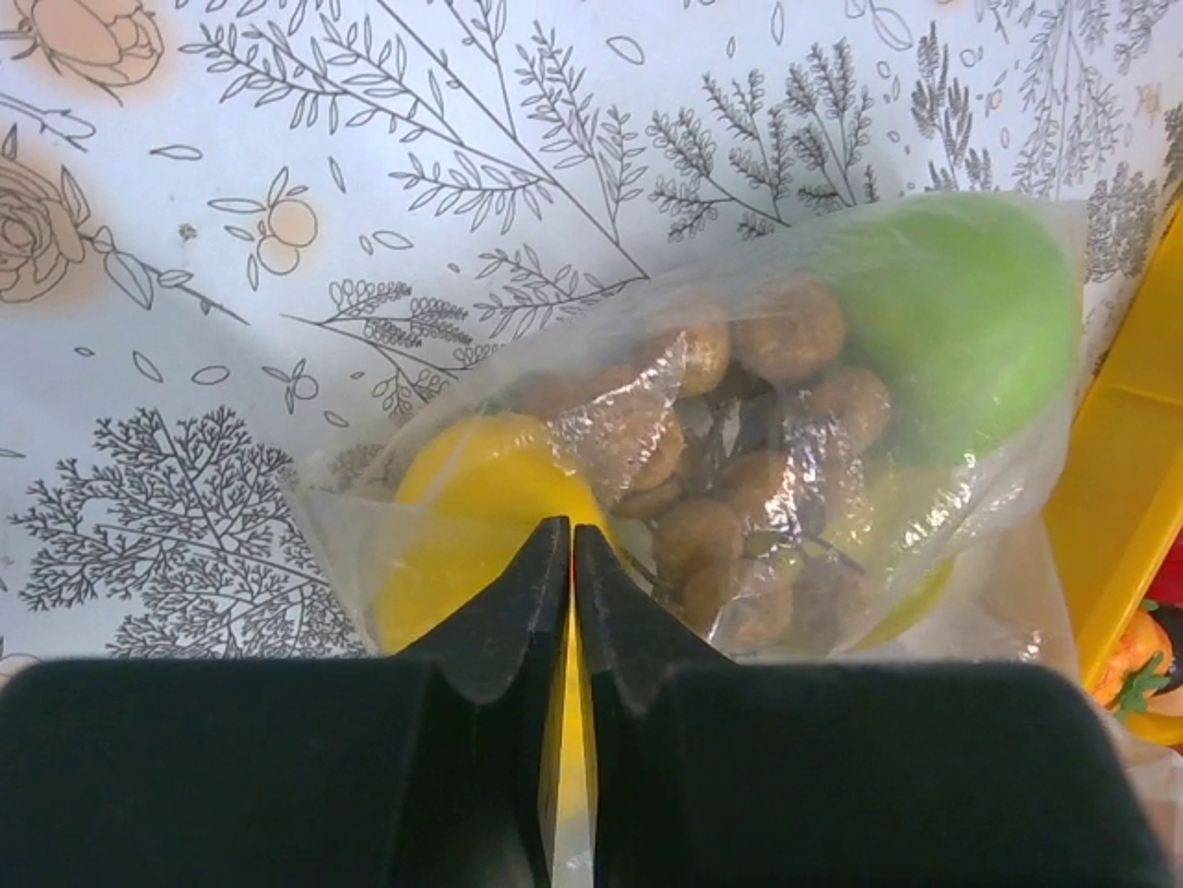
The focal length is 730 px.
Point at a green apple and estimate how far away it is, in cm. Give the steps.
Location: (954, 285)
Edge pixels: (913, 198), (1019, 430)
Apparent size = √((1019 − 913)² + (430 − 198)²) = 255 px
Physical size ≈ 6.9 cm
Distance = focal length × physical size / apparent size = 730 × 6.9 / 255 = 19.8 cm
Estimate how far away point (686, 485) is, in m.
0.179
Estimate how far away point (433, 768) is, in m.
0.033
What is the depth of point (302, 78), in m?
0.146
